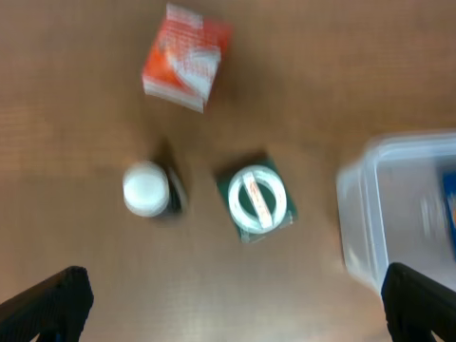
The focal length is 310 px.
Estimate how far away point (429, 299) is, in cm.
7.3
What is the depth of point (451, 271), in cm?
32.0
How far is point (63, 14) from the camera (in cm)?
35.3
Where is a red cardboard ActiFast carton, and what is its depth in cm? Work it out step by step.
Pixel: (192, 41)
Endpoints: (153, 46), (217, 70)
Span in pixels = √((217 - 153)² + (70 - 46)²) = 68 px
Physical span ≈ 7.0 cm
Depth = focal length · physical span / span in pixels = 310 · 7.0 / 68 = 31.9 cm
